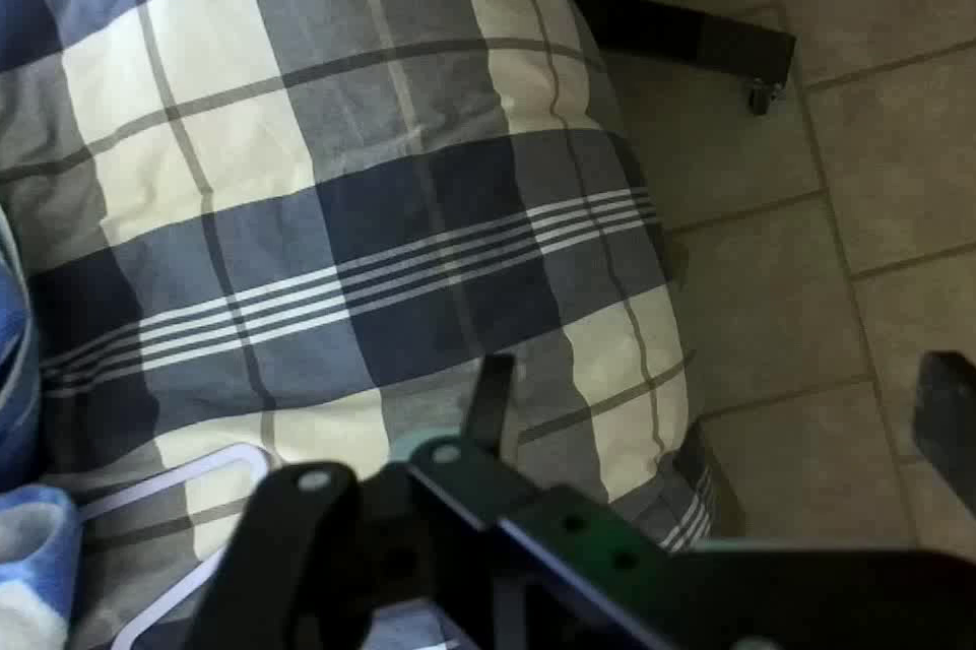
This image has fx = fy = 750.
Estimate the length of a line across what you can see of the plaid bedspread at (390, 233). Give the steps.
True size ≈ 51.2 cm
Endpoints: (15, 233), (658, 233)
Size in pixels = 658 - 15 = 643 px
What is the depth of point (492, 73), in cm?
56.7
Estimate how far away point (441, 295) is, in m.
0.544
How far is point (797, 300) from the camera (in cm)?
121.7
